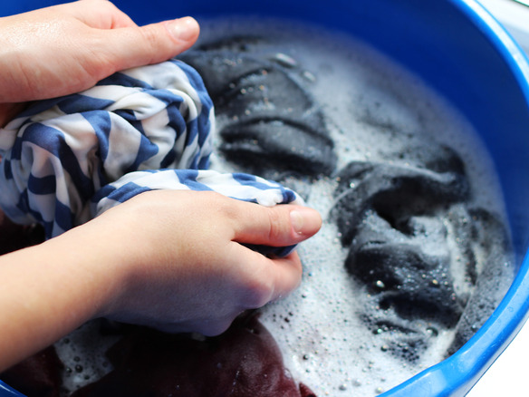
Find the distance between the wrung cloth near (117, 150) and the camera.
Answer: 50.5 centimetres.
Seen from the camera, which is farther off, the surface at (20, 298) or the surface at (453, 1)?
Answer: The surface at (453, 1).
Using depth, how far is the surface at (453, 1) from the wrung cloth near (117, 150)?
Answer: 29.8 centimetres.
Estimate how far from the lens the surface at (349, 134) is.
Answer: 69.6 centimetres.
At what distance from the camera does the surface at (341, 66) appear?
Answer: 73.1 centimetres.
